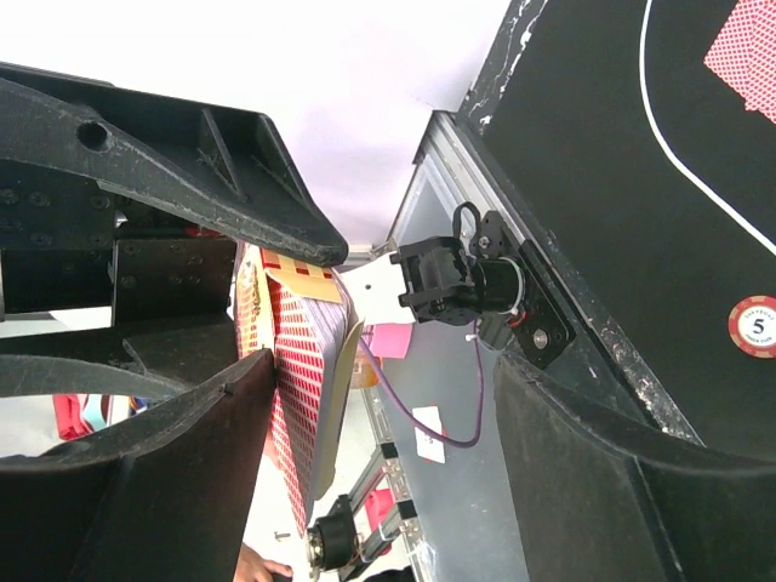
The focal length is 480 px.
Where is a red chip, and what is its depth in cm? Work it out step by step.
Pixel: (753, 318)
Edges: (752, 297), (752, 355)
Size in the image = 355 − 297 = 58 px
True size ≈ 3.9 cm
Depth = focal length × true size / size in the image = 480 × 3.9 / 58 = 32.3 cm
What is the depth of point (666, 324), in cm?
38.2
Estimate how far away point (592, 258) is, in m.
0.45
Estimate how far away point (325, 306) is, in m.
0.12
